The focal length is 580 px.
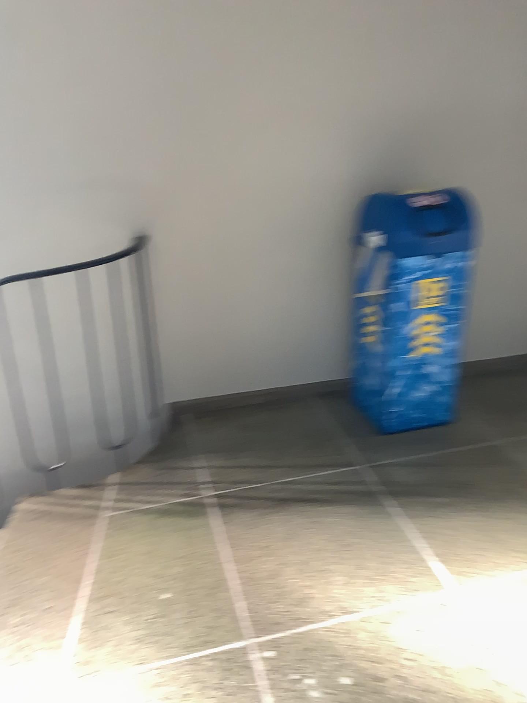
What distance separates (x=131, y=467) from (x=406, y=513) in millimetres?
1194

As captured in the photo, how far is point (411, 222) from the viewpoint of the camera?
2395mm

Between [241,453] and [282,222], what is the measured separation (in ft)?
3.57

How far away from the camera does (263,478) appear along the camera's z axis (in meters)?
2.45

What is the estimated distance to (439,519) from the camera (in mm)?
2182

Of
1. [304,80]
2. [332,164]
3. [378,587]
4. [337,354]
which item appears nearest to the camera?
[378,587]

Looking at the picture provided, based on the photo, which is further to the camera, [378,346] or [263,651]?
[378,346]

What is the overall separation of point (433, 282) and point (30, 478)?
2146 millimetres

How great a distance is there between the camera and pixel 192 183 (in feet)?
8.50

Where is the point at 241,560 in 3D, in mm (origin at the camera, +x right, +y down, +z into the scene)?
(-79, 726, 2016)

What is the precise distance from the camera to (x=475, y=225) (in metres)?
2.95

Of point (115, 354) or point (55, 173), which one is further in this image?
point (115, 354)

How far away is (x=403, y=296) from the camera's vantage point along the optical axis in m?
2.48

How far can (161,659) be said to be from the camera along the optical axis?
167 cm

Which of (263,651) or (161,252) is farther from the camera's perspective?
(161,252)

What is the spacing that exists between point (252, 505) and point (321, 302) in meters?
1.13

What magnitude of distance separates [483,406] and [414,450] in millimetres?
586

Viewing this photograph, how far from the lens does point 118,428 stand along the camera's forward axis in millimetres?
2939

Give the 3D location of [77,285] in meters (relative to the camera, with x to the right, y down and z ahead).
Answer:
(-0.85, -0.29, 2.63)

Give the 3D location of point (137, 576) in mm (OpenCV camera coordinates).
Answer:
(-428, 763, 1966)

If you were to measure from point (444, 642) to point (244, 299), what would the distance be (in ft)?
5.62

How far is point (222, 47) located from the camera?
2.41 m

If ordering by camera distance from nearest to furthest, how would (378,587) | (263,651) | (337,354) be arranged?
(263,651) < (378,587) < (337,354)
